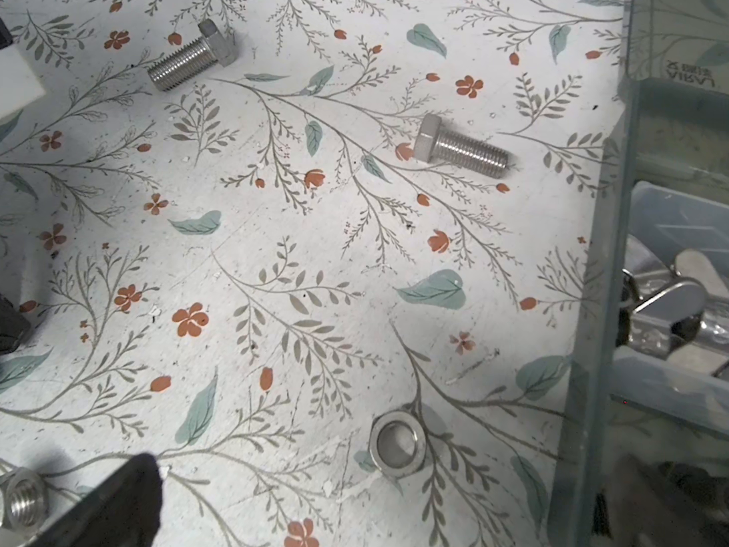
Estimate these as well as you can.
With the least rotation, the arm should get the silver nut at (x=10, y=506) off the edge of the image. Should the camera yaw right or left?
Answer:
right
To check whether a tray fits between them, you run a ruler from the silver nut at (x=10, y=506) toward the silver screw at (x=459, y=150). Which way in the picture does it point, left or right?
Answer:
right
With respect to the silver screw at (x=459, y=150), does a rightward slide of the gripper in the camera image move it away from it or toward it?
Answer:
toward it
